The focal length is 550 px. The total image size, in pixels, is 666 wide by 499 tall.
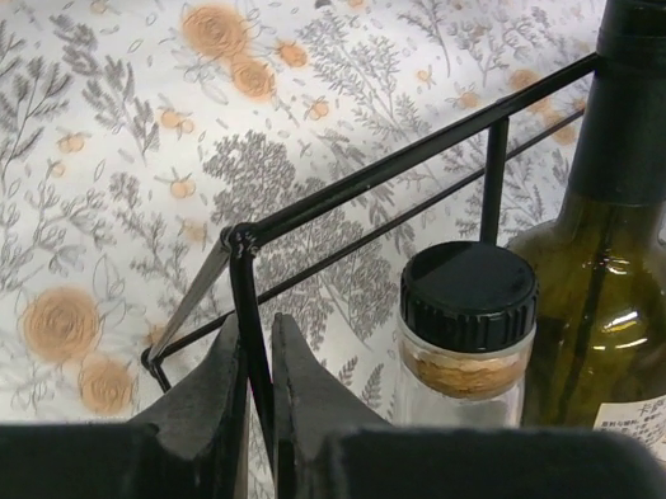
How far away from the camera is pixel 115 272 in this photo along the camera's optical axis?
0.294 meters

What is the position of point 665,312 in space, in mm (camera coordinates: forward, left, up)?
(184, -103, -20)

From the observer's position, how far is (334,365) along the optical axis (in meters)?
0.333

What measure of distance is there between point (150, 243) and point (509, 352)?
0.232 metres

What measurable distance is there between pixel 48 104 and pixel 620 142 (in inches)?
11.45

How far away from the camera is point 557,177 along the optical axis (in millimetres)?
462

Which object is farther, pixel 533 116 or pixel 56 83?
pixel 533 116

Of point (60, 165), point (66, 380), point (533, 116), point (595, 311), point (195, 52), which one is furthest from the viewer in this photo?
point (533, 116)

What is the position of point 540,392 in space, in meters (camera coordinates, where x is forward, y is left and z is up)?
(0.192, -0.068, -0.048)

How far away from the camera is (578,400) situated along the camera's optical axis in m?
0.187

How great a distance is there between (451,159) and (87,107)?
25.8 cm

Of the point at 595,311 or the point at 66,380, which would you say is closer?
the point at 595,311

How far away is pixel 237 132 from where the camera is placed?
354mm

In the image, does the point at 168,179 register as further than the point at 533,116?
No

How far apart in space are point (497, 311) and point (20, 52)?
318 mm

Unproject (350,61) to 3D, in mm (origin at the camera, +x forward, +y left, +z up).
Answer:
(411, -11, 138)

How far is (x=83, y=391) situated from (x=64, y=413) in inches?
0.54

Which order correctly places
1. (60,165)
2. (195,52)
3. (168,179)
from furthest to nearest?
(195,52) → (168,179) → (60,165)

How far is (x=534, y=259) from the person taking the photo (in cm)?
18.9

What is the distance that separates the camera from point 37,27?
31.8 centimetres

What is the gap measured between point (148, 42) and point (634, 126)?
293 millimetres

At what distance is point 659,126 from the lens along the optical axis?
15.8cm

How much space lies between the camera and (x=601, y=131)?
0.540 feet
